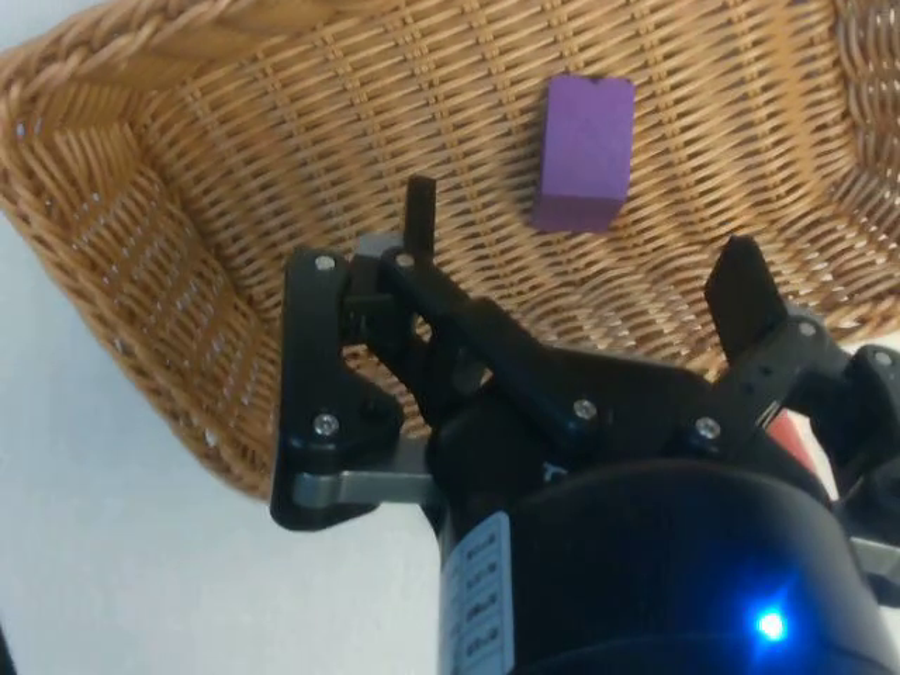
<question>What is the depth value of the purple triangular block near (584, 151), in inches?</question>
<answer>The purple triangular block near (584, 151) sits about 11.5 inches away.</answer>
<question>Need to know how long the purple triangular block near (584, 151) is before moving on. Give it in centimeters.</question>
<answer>Probably 5.6 centimeters.</answer>
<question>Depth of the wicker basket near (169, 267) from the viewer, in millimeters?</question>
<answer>Close to 319 millimeters.</answer>
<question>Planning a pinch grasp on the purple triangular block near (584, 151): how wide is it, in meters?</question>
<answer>About 0.031 meters, judging by the image.</answer>
